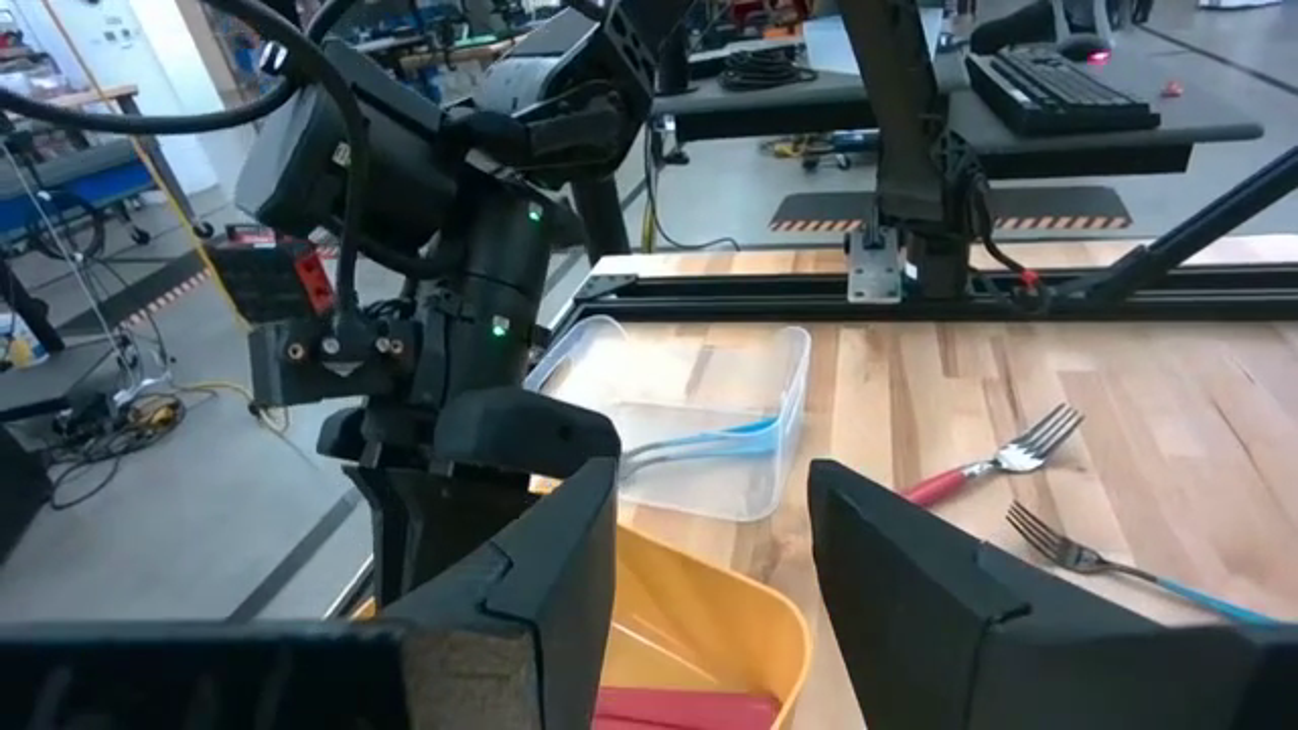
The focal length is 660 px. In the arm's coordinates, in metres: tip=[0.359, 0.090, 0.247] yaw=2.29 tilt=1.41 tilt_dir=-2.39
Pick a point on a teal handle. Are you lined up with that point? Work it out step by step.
Teal handle: at (1228, 609)
Where the gripper would land if lowered vertically: below the image
Offset right in the image ~ 0.254 m
Offset up in the image ~ 0.150 m
Image right, in the arm's axes = (cos(yaw), sin(yaw)) = (cos(2.29), sin(2.29)) = (-0.659, 0.752)
Image up, in the arm's axes = (-sin(yaw), cos(yaw)) = (-0.752, -0.659)
Move = offset right * image right + offset up * image up = 0.254 * (-0.659, 0.752) + 0.150 * (-0.752, -0.659) = (-0.280, 0.092) m
New position = tip + move = (0.359, 0.090) + (-0.280, 0.092) = (0.079, 0.182) m
Distance to move = sqrt((-0.280)**2 + 0.092**2) = 0.295 m
Lined up (within 0.02 m)? 0.295 >= 0.02, so no
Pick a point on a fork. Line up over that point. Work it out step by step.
Fork: at (1065, 550)
Where the gripper would land if lowered vertically: below the image
Offset right in the image ~ 0.197 m
Offset up in the image ~ 0.199 m
Image right, in the arm's axes = (cos(yaw), sin(yaw)) = (cos(2.29), sin(2.29)) = (-0.659, 0.752)
Image up, in the arm's axes = (-sin(yaw), cos(yaw)) = (-0.752, -0.659)
Move = offset right * image right + offset up * image up = 0.197 * (-0.659, 0.752) + 0.199 * (-0.752, -0.659) = (-0.279, 0.017) m
New position = tip + move = (0.359, 0.090) + (-0.279, 0.017) = (0.080, 0.107) m
Distance to move = sqrt((-0.279)**2 + 0.017**2) = 0.280 m
Lined up to begin with (within 0.02 m)? 0.280 >= 0.02, so no
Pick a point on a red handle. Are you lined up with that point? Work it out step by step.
Red handle: at (944, 483)
Where the gripper would land if lowered vertically: below the image
Offset right in the image ~ 0.148 m
Offset up in the image ~ 0.259 m
Image right, in the arm's axes = (cos(yaw), sin(yaw)) = (cos(2.29), sin(2.29)) = (-0.659, 0.752)
Image up, in the arm's axes = (-sin(yaw), cos(yaw)) = (-0.752, -0.659)
Move = offset right * image right + offset up * image up = 0.148 * (-0.659, 0.752) + 0.259 * (-0.752, -0.659) = (-0.292, -0.059) m
New position = tip + move = (0.359, 0.090) + (-0.292, -0.059) = (0.067, 0.031) m
Distance to move = sqrt((-0.292)**2 + (-0.059)**2) = 0.298 m
Lined up (within 0.02 m)? 0.298 >= 0.02, so no
